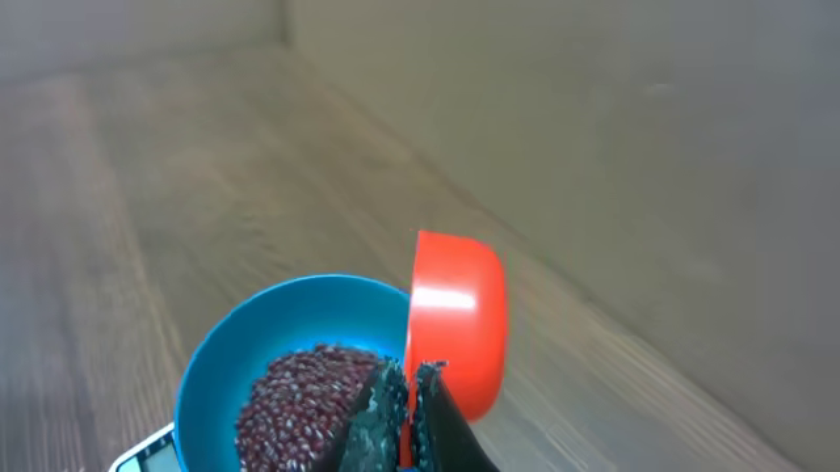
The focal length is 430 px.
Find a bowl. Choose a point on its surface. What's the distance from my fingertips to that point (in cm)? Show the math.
Where the fingertips would meet: pixel (415, 390), depth ≈ 9.5 cm
Bowl: pixel (336, 308), depth ≈ 33.6 cm
Forward = object depth − fingertip depth = 33.6 − 9.5 = 24.1 cm
Right of the fingertips ≈ -6.3 cm
Down from the fingertips ≈ 2.4 cm
Distance = √(forward² + right² + down²) = √(24.1² + (-6.3)² + 2.4²) = 25.0 cm
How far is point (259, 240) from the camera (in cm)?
48.7
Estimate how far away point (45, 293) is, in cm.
41.1
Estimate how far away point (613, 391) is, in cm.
38.7
